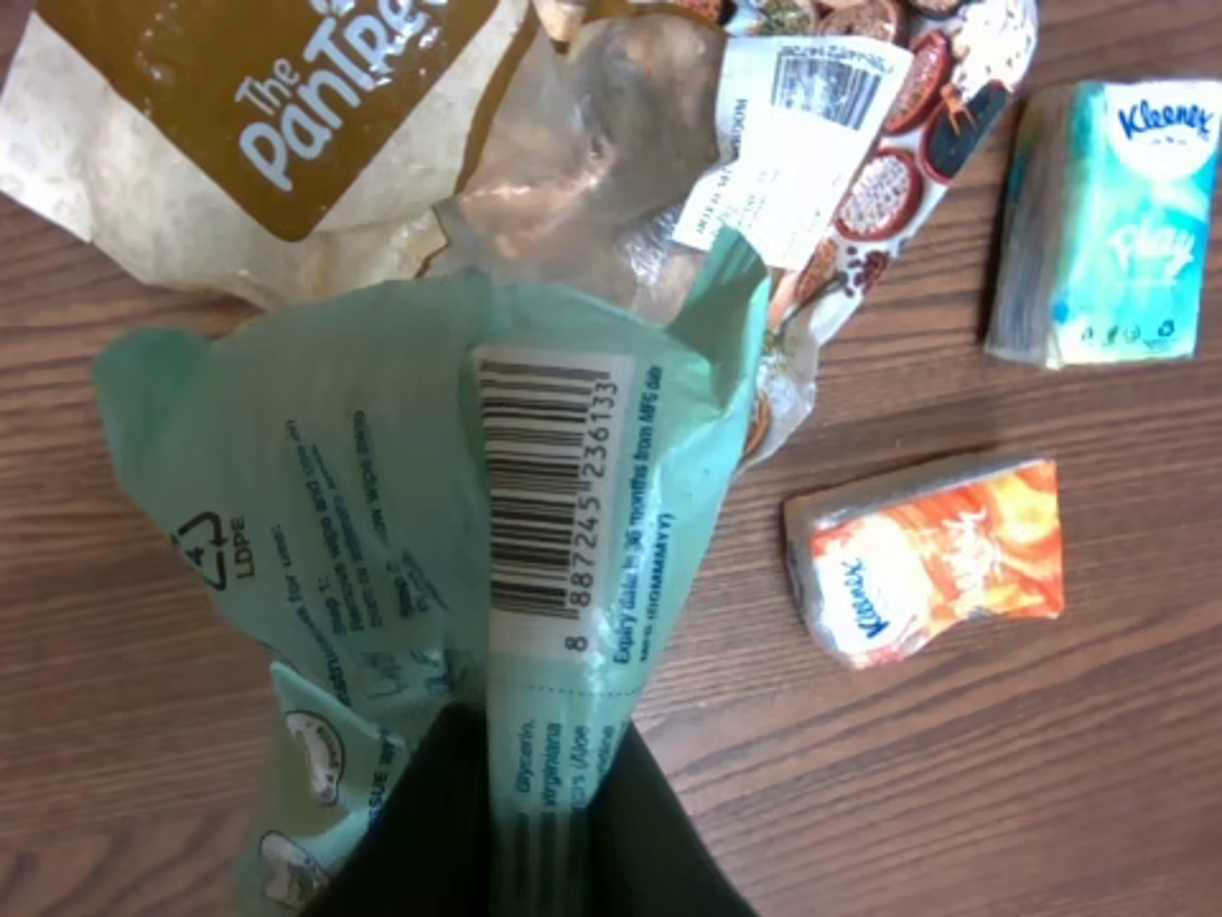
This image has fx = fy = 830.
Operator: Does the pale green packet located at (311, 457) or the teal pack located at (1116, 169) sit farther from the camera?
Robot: The teal pack.
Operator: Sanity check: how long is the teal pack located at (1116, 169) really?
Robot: 0.072 m.
